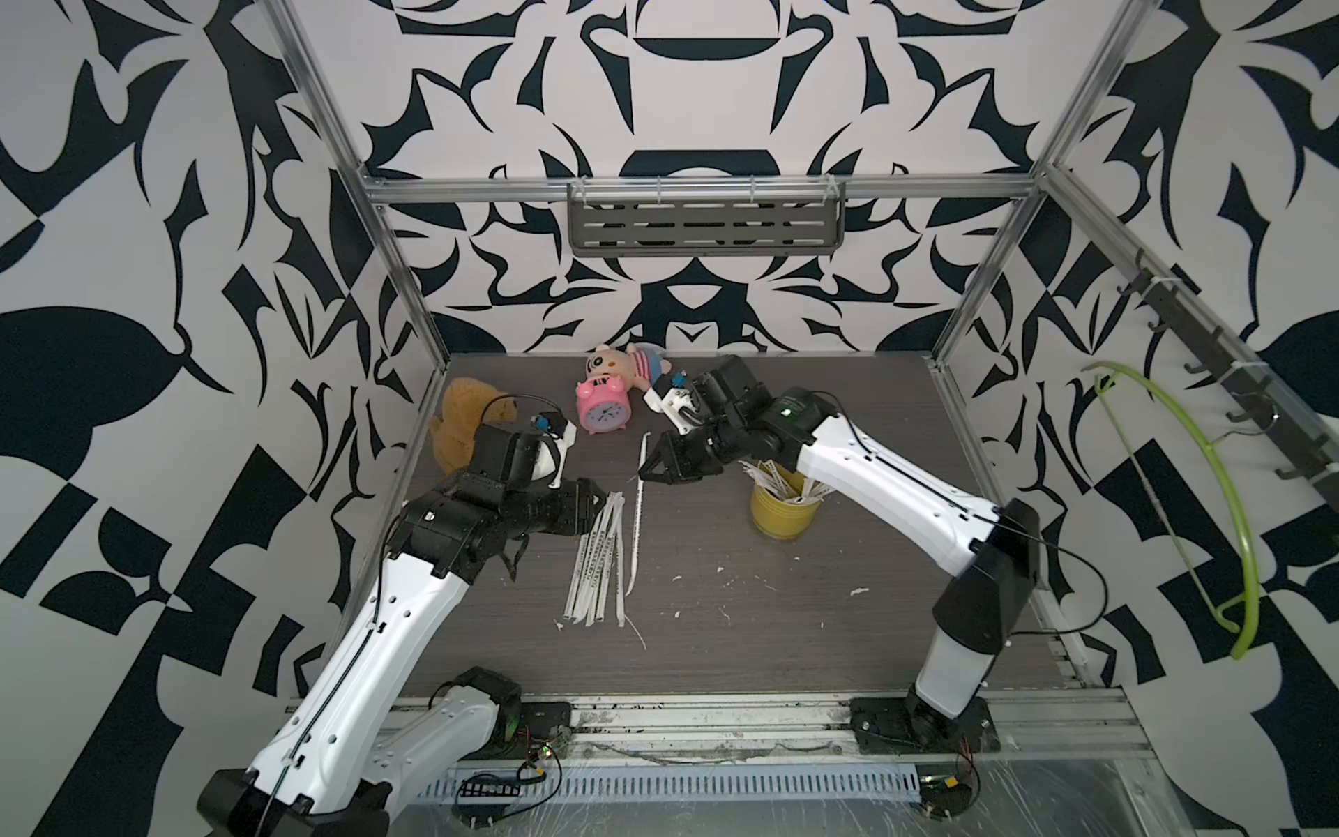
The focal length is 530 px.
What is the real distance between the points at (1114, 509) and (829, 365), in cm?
59.5
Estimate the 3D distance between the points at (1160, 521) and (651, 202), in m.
0.90
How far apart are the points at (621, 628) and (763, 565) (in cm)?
26.6
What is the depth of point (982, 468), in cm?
110.1
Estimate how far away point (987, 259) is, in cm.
106.7
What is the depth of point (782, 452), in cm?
56.1
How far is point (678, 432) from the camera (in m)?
0.68
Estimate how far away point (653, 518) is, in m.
0.97
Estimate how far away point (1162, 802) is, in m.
0.71
